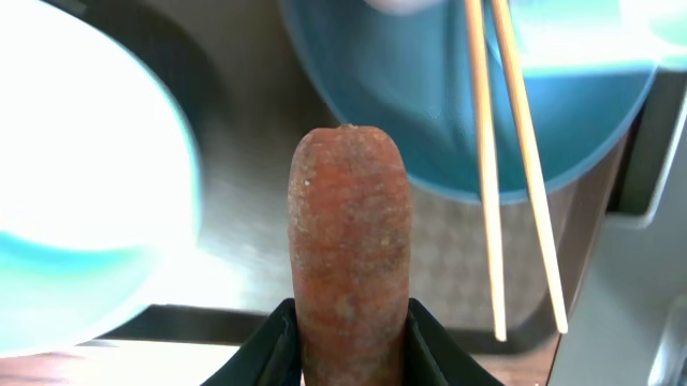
distance from camera to the point at (666, 75)? (in inches) 8.6 inches.
What distance is the point at (498, 98) from the camera at? (in inches) 8.1 inches.
How far is the point at (369, 303) from me, looking through this camera? (in inches) 2.8 inches.
How far back from the lens is the point at (78, 201)? (in inches) 6.2 inches.
How far off is the point at (247, 82) from whoever took this picture? (in inches) 6.7 inches.
the camera and the point at (594, 90) less than 20 inches apart? (yes/no) Yes.
How far is the point at (140, 182) from where the picture was taken? (in inches) 6.4 inches.
